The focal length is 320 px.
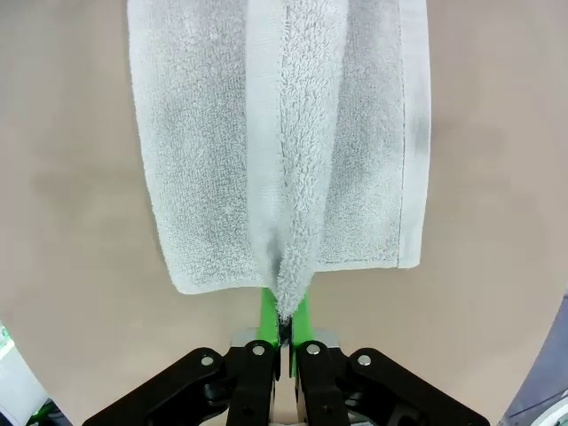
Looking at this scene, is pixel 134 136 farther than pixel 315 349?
Yes

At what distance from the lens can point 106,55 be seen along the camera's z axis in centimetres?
15.4

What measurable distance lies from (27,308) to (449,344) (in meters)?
0.389

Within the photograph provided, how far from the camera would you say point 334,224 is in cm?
19.5

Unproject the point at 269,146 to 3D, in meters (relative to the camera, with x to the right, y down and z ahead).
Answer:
(-0.008, -0.038, 0.165)

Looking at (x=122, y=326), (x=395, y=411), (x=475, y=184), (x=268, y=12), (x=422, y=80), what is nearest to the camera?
(x=395, y=411)

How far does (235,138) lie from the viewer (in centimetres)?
17.5

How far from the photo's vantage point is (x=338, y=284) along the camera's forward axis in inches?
8.33

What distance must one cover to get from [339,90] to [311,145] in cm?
4.1

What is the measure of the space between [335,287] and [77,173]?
0.191m

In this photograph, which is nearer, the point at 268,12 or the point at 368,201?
the point at 268,12

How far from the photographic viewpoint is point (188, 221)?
19.4 centimetres

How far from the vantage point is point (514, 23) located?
0.466 feet

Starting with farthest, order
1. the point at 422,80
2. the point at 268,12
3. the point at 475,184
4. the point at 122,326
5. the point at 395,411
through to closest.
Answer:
the point at 122,326 > the point at 475,184 > the point at 422,80 > the point at 268,12 > the point at 395,411

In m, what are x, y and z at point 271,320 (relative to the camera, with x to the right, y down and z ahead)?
(-0.006, 0.039, 0.121)

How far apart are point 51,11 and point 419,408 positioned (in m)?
0.281

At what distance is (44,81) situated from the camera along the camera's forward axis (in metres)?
0.157

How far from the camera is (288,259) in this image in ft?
0.444

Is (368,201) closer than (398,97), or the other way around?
(398,97)

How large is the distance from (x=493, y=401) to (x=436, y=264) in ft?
0.821

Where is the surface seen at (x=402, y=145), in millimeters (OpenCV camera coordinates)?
(68, -43, 176)

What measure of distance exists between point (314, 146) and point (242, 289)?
0.111m

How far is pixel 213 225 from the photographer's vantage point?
0.195 m
